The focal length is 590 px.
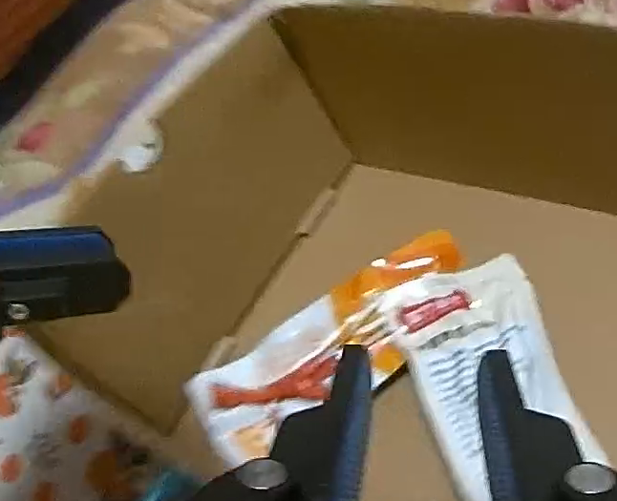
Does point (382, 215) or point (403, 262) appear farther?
point (382, 215)

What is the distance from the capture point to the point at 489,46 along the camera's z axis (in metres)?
0.275

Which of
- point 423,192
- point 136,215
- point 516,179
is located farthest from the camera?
point 423,192

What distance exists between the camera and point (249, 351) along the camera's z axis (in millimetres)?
346

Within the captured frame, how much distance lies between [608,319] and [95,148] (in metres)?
0.496

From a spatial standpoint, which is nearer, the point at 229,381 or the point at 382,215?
the point at 229,381

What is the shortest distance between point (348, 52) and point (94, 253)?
21.6 cm

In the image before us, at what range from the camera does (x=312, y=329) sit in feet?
1.025

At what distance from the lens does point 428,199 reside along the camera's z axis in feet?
1.210

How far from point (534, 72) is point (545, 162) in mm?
61

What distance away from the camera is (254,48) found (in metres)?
0.341

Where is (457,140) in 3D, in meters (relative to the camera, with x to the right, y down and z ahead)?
(0.089, -0.066, 0.339)

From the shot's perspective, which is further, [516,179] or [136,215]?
[516,179]

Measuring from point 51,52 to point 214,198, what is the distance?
50.1 centimetres

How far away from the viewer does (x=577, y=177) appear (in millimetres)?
305

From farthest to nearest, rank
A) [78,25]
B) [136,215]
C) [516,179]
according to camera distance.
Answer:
[78,25] → [516,179] → [136,215]

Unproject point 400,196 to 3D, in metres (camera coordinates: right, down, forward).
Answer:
(0.060, -0.036, 0.380)

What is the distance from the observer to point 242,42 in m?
0.334

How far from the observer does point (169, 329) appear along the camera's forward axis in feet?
1.064

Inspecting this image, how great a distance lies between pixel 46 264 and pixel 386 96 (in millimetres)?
241

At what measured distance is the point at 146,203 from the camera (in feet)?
1.008

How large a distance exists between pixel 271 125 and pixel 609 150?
0.200m

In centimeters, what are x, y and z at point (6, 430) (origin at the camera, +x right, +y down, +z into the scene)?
(-22.4, 13.0, 37.3)
